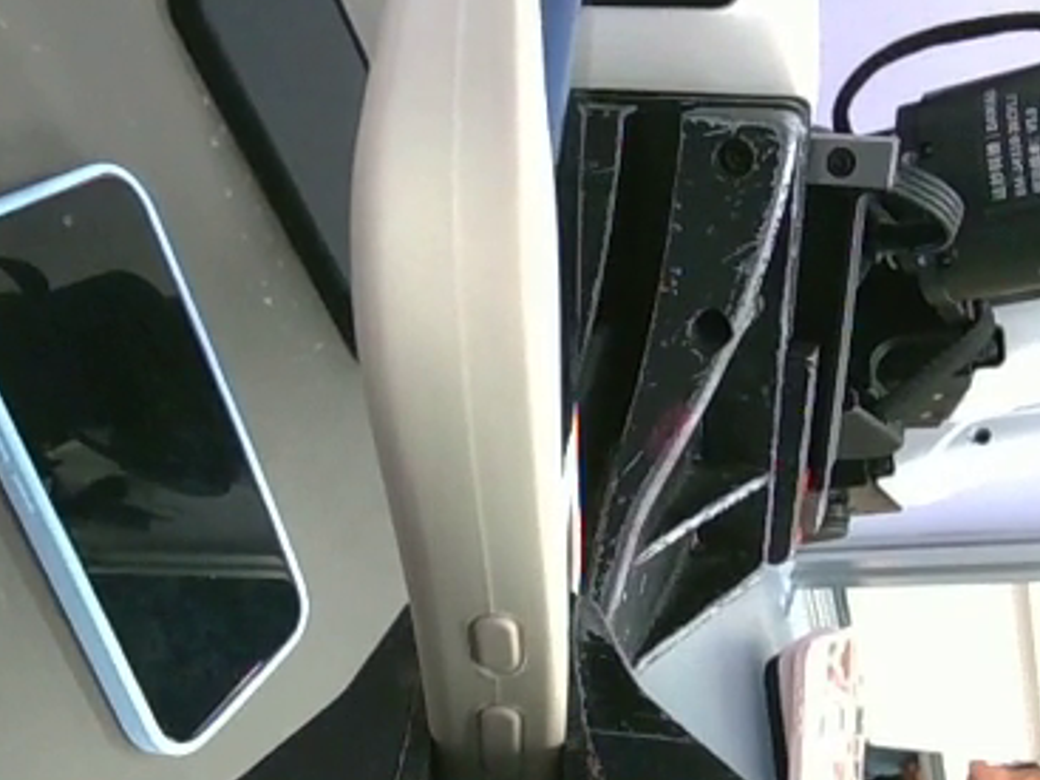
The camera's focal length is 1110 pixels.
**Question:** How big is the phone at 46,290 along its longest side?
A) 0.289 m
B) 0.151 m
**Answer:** B

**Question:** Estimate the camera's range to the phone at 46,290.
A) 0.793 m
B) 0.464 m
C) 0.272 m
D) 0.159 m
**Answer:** C

